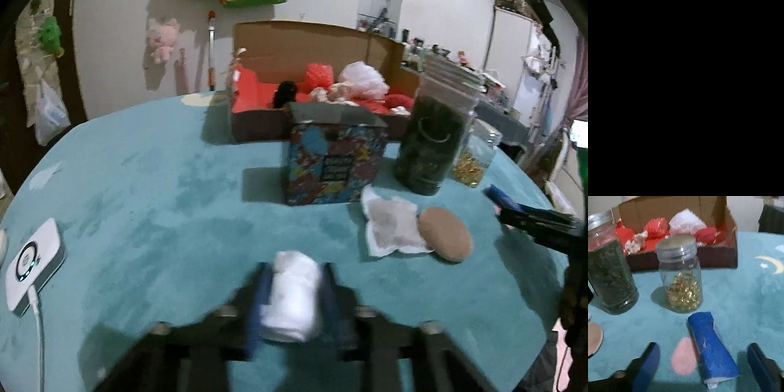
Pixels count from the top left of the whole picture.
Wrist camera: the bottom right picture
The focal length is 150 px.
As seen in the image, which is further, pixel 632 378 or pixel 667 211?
pixel 667 211

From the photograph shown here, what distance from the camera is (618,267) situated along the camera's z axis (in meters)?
0.155

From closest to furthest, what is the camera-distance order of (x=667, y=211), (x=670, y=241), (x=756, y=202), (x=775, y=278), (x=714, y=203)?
(x=670, y=241) < (x=775, y=278) < (x=714, y=203) < (x=667, y=211) < (x=756, y=202)

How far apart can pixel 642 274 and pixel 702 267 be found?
4.11 inches

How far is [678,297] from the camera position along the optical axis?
0.156 metres

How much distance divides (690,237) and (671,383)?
0.136 m

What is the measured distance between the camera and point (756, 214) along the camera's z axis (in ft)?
3.380

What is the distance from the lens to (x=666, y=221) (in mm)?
386

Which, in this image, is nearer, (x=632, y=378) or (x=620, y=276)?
(x=632, y=378)

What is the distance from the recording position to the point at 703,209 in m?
0.383

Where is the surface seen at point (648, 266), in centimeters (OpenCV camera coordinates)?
(-6.6, -4.8, 24.7)

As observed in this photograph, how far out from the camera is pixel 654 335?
148 millimetres

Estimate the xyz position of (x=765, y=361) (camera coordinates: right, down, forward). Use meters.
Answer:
(0.049, 0.042, 0.074)

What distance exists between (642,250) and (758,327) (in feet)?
0.980

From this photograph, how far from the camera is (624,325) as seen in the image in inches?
6.44

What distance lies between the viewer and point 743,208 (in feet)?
3.362

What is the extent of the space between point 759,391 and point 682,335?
0.091 m

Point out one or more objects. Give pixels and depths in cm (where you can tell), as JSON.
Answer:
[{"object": "cardboard box", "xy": [730, 227]}, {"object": "dark-filled jar", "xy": [609, 279], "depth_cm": 15.2}, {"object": "white core", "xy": [713, 347], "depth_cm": 11.0}]
